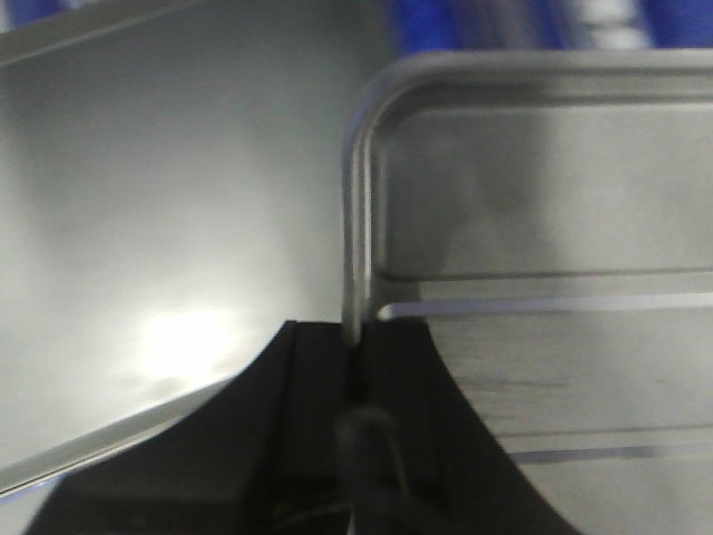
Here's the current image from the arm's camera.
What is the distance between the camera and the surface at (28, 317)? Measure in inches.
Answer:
11.6in
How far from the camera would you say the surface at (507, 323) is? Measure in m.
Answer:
0.132m
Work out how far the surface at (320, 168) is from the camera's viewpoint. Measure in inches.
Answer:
11.8in
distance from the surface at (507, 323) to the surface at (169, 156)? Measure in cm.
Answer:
23.9cm
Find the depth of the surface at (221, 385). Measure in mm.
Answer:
292mm
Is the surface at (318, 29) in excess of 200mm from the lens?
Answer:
Yep
